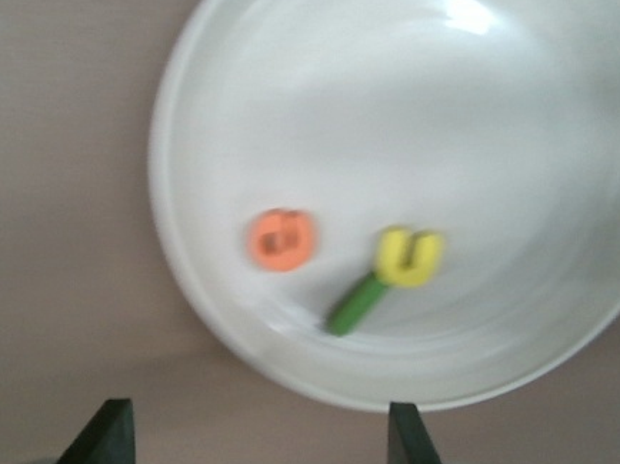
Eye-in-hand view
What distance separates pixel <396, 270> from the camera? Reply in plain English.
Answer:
The camera sees pixel <396, 270> at a depth of 23.4 cm.
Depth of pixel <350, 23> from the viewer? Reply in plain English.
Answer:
Measured from the camera, pixel <350, 23> is 20.7 cm away.
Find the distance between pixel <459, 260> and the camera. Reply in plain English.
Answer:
The range from the camera to pixel <459, 260> is 23.8 cm.
